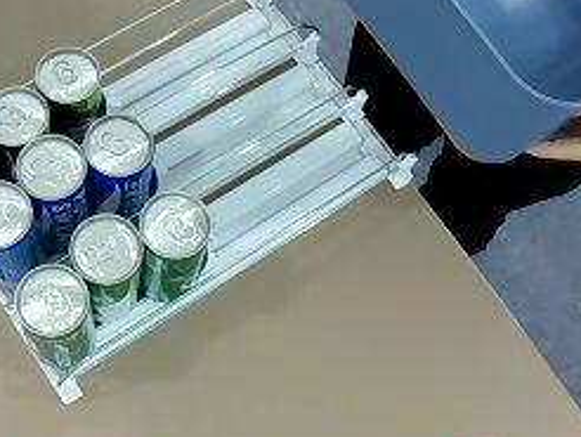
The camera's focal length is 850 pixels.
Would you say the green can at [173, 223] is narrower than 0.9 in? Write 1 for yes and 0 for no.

0

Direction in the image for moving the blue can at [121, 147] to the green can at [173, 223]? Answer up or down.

Down

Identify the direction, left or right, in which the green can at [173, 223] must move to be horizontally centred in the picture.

Right

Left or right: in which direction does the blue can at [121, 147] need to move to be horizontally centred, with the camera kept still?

Right

